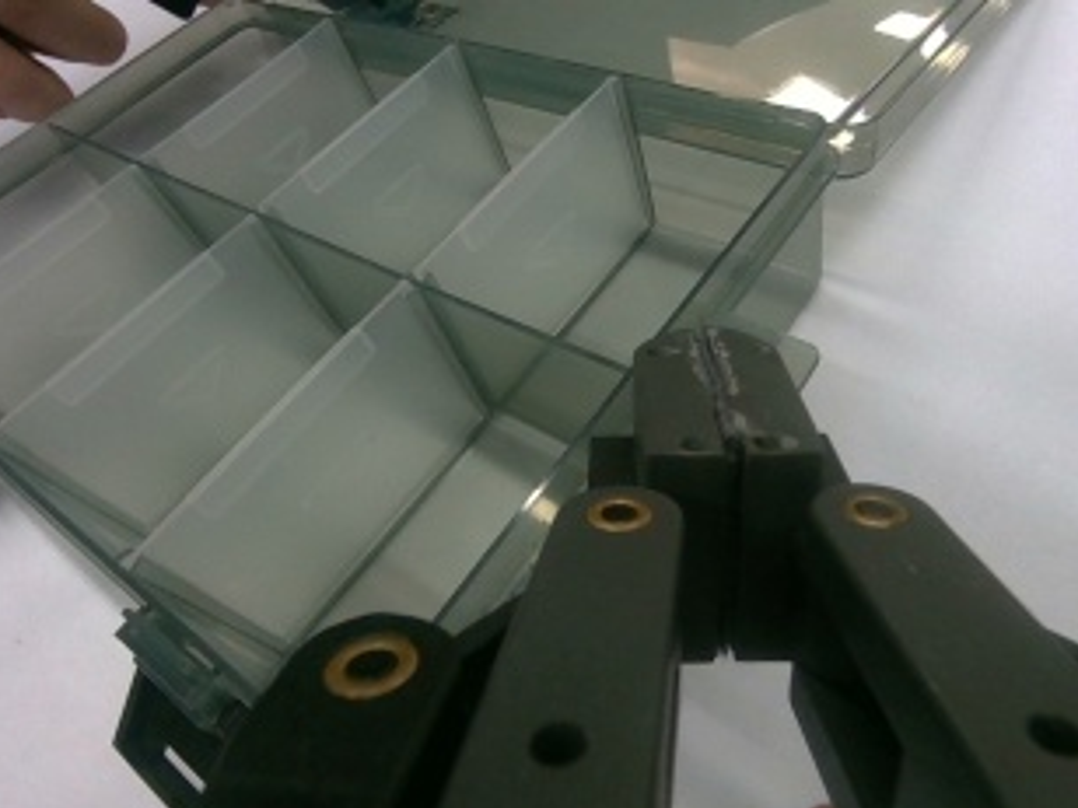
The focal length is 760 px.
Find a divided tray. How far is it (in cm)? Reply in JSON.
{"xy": [257, 330], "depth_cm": 16.4}
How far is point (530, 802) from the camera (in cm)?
4.4
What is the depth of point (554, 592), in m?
0.06
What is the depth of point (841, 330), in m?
0.17
